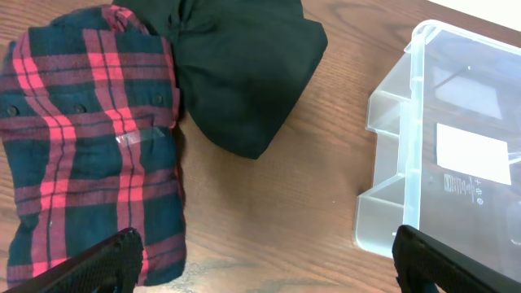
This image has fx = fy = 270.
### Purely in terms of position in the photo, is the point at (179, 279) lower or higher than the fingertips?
lower

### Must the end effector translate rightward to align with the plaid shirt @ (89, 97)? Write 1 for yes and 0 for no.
0

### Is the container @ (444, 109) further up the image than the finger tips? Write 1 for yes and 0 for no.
1

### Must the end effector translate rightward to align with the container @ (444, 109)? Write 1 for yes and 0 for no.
1

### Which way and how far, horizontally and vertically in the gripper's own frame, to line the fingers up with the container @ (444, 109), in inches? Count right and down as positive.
[11.4, 2.3]

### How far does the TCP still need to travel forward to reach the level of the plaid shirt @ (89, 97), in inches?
7.6

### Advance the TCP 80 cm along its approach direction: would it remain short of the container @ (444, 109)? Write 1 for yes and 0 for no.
0

